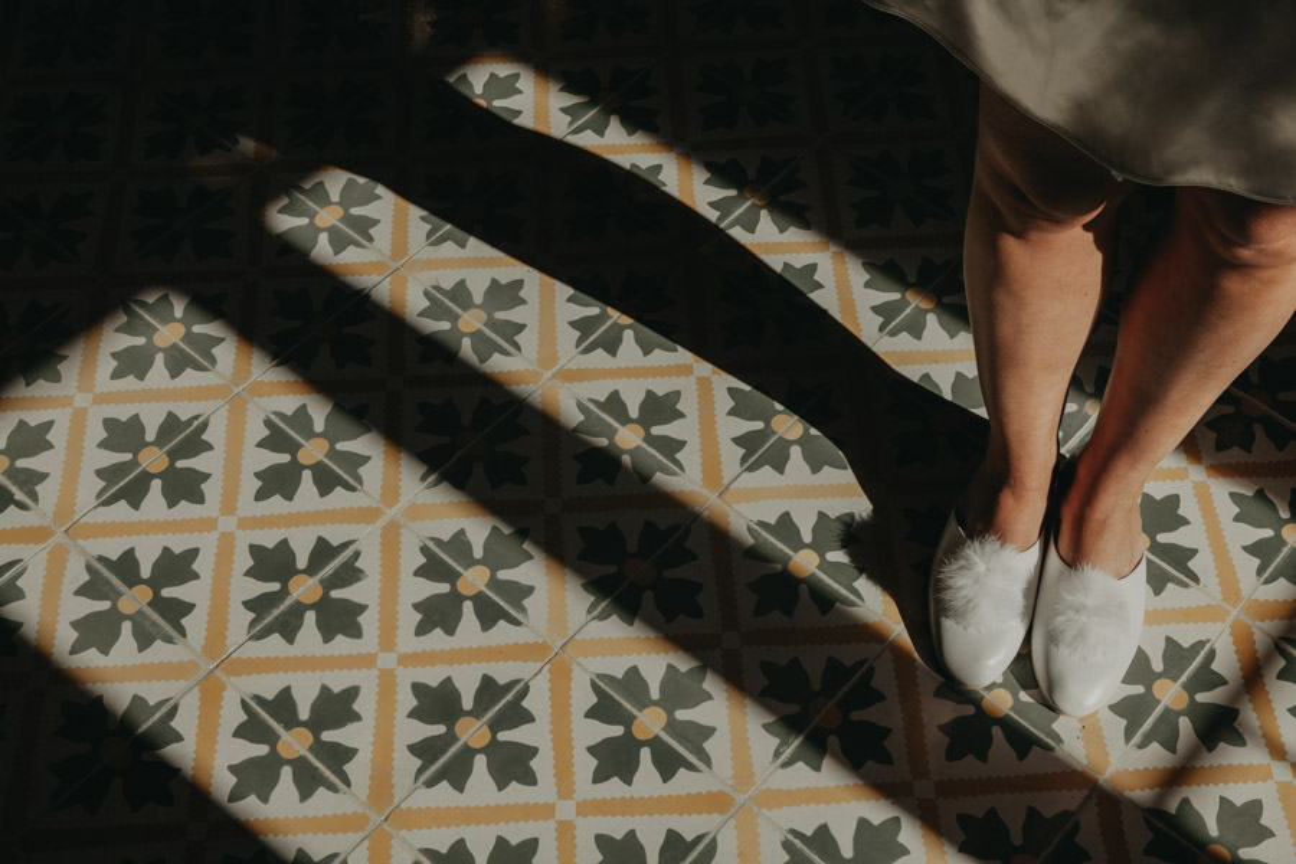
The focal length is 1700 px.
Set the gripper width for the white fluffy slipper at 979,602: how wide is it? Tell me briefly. Close to 0.1 m.
